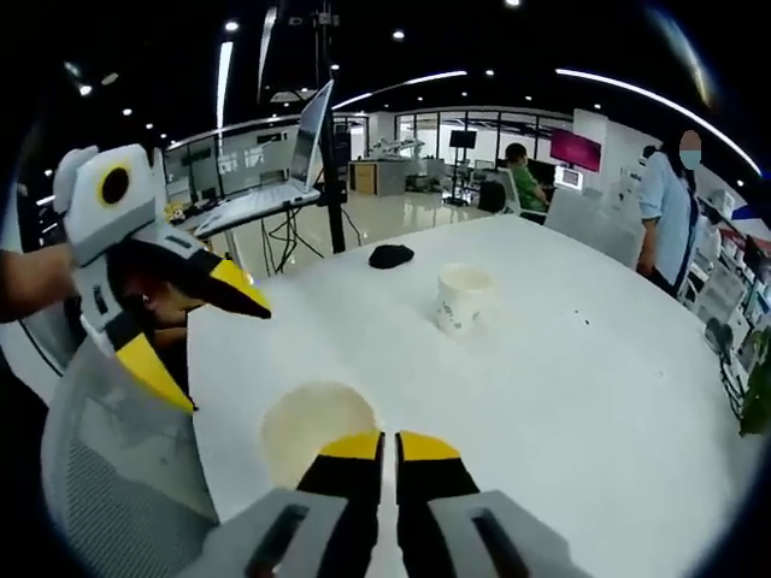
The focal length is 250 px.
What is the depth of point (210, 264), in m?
0.14
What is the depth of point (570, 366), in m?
0.29
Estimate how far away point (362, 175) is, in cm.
457.5
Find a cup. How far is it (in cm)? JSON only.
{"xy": [464, 283], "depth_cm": 31.8}
